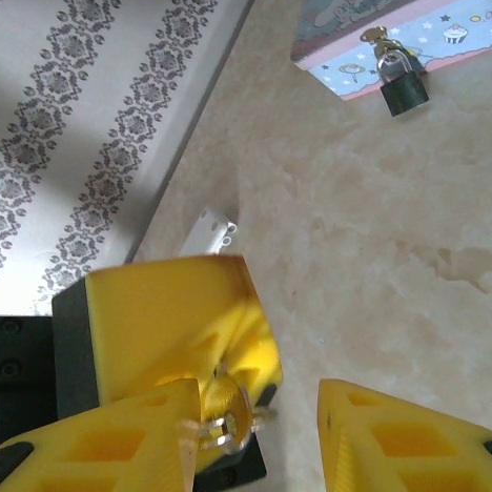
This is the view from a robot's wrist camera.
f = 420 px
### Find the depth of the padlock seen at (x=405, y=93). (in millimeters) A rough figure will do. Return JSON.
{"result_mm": 336}

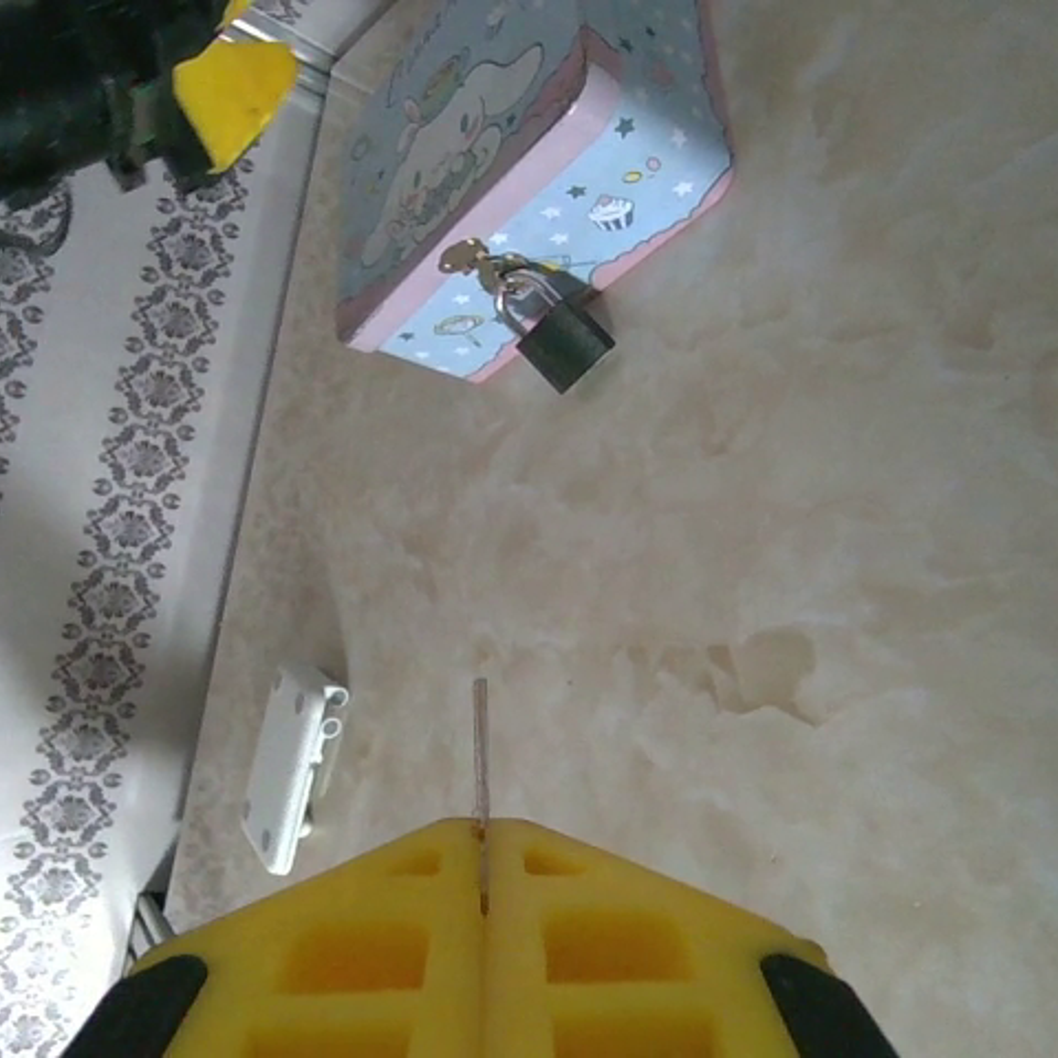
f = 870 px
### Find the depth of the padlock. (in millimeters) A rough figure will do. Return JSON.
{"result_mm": 343}

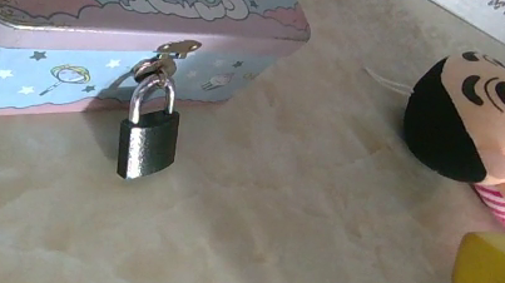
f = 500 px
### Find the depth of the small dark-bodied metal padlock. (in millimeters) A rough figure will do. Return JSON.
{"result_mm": 234}

